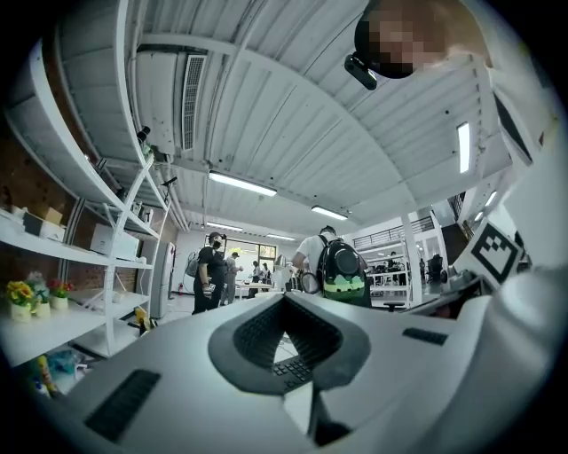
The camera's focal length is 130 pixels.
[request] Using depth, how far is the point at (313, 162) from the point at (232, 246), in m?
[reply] 4.21 metres
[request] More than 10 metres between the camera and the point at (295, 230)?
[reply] no
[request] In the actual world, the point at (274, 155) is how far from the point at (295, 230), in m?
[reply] 3.45 metres
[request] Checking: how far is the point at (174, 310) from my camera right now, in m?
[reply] 2.31 metres
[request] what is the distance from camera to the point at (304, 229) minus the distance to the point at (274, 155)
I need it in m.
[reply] 3.12 metres
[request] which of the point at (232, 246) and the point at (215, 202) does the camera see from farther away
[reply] the point at (232, 246)
